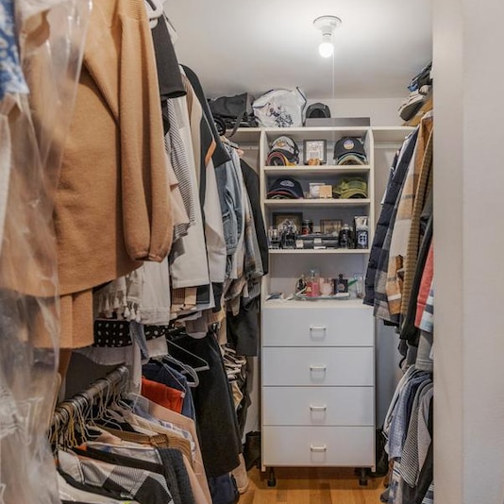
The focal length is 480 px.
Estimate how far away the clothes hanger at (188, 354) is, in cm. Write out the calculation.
Edge pixels: (173, 337), (199, 374)
Real size ~ 16.2 cm
Size in pixels = sqrt((199 - 173)**2 + (374 - 337)**2) = 45 px
Depth = focal length * real size / size in pixels = 480 * 16.2 / 45 = 172.8 cm
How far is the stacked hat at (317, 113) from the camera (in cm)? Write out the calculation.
Edge pixels: (304, 112), (330, 112)
Real size ~ 15.3 cm
Size in pixels = 330 - 304 = 26 px
Depth = focal length * real size / size in pixels = 480 * 15.3 / 26 = 282.5 cm
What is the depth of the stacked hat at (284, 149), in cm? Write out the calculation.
Edge pixels: (267, 153), (299, 153)
Real size ~ 18.3 cm
Size in pixels = 299 - 267 = 32 px
Depth = focal length * real size / size in pixels = 480 * 18.3 / 32 = 274.5 cm
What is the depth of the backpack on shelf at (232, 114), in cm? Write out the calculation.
Edge pixels: (210, 109), (253, 97)
Real size ~ 25.9 cm
Size in pixels = sqrt((253 - 210)**2 + (109 - 97)**2) = 45 px
Depth = focal length * real size / size in pixels = 480 * 25.9 / 45 = 276.3 cm
